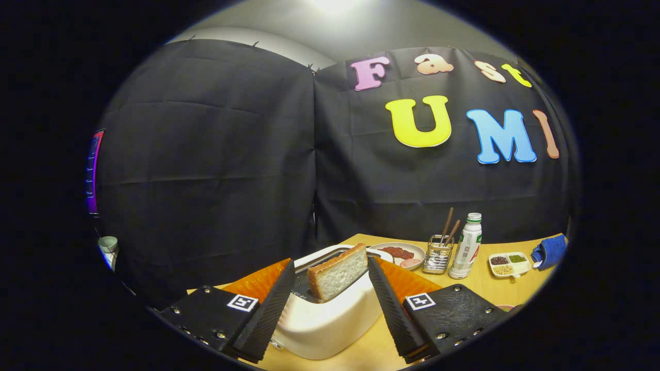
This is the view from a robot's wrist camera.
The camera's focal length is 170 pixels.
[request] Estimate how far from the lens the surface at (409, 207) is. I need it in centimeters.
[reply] 65.3 cm.
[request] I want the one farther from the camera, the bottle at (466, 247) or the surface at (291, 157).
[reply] The surface at (291, 157).
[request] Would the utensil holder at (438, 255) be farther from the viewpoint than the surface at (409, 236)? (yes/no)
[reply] No.
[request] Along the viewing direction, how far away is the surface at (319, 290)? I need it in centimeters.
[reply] 13.7 cm.
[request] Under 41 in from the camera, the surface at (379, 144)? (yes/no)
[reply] Yes.
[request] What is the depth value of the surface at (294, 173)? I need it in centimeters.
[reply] 78.3 cm.
